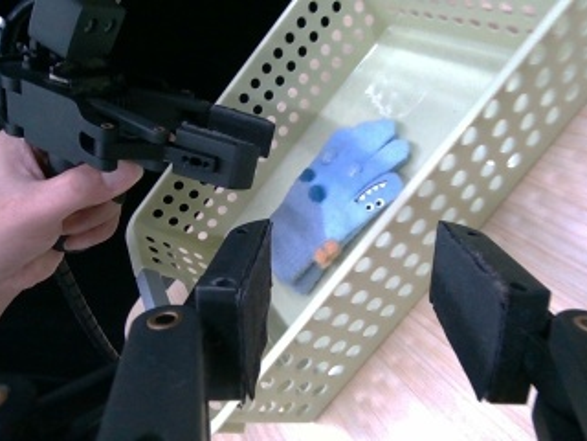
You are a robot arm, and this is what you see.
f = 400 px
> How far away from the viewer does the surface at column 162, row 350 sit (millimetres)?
61 mm.
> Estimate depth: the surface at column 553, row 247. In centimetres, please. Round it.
20 cm.
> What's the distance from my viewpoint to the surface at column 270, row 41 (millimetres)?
313 mm.
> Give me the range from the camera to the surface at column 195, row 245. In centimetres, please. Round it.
37 cm.
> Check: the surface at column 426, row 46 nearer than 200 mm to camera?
No.
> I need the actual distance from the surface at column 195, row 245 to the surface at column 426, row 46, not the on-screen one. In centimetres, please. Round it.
26 cm.
